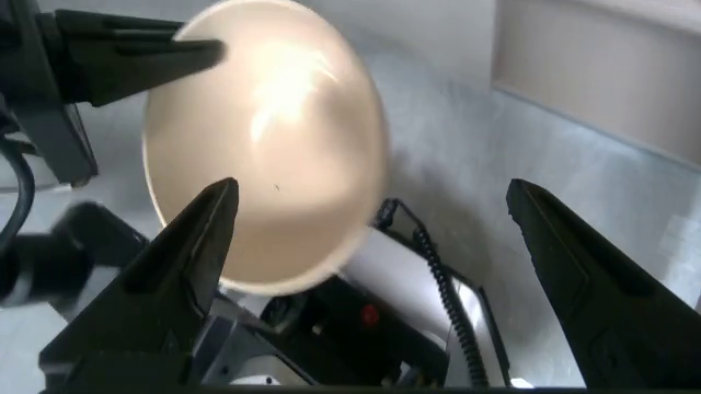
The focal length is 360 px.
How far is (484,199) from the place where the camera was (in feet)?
2.334

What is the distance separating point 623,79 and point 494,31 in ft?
0.857

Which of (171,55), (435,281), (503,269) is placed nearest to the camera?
(171,55)

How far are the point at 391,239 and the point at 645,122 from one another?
0.419 m

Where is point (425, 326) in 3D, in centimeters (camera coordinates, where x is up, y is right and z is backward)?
(-18.8, 11.1, -51.8)

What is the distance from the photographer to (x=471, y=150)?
2.370ft

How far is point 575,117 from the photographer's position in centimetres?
57.2

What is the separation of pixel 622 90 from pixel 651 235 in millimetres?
259

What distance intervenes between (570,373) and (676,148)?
1.352ft

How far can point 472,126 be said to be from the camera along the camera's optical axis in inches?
28.44

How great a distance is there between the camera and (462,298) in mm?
494

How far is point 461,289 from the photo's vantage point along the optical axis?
49.8 centimetres

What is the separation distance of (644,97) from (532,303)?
38.9cm

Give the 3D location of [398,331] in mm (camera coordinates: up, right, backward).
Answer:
(-200, 73, -532)

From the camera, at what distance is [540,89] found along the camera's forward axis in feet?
1.926

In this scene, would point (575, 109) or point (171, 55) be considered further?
point (575, 109)

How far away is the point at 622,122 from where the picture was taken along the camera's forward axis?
0.545 meters

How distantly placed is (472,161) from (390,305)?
35.0 cm

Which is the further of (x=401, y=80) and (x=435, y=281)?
(x=401, y=80)

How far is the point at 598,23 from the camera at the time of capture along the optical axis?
1.807 feet

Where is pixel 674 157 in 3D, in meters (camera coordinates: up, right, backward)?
(0.058, 0.477, -0.522)

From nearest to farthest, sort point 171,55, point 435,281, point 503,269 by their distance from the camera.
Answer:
point 171,55 < point 435,281 < point 503,269

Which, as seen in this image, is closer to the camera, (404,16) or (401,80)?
(404,16)
